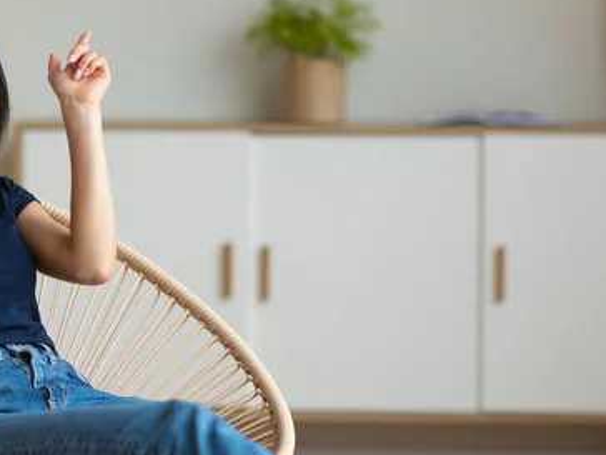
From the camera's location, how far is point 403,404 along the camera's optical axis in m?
3.70

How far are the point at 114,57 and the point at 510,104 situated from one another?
40.9 inches

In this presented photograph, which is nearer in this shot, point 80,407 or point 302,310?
point 80,407

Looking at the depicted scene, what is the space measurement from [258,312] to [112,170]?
485 millimetres

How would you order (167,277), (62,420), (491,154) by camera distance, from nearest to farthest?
(62,420) → (167,277) → (491,154)

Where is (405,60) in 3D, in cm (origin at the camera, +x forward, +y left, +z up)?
(403, -27, 43)

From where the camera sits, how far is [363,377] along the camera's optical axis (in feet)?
12.1

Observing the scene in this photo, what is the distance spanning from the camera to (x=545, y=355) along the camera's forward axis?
3.67m

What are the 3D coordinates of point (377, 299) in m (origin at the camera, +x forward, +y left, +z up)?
(3.67, -0.18, -0.17)

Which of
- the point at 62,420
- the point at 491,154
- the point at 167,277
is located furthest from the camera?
the point at 491,154

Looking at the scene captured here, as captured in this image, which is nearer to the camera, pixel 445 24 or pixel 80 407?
pixel 80 407

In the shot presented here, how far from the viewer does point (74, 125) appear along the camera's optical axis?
222cm

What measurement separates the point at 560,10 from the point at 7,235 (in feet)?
7.10

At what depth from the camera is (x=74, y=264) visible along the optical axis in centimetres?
226

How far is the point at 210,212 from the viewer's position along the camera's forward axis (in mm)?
3653

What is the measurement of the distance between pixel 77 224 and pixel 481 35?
200 centimetres

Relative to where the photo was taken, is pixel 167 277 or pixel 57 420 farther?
pixel 167 277

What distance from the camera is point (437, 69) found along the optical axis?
403 cm

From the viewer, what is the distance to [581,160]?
363cm

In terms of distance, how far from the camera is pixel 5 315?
213 centimetres

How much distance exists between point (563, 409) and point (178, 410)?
2059mm

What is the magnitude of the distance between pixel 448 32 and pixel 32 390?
2.21 meters

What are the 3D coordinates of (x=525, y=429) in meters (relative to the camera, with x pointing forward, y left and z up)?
(4.06, -0.58, -0.53)
